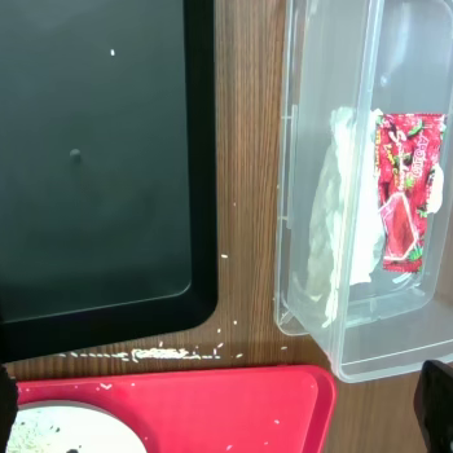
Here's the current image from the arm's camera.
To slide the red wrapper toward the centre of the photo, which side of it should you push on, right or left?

right

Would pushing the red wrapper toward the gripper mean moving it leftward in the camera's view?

yes

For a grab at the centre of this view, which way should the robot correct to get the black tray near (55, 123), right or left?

left

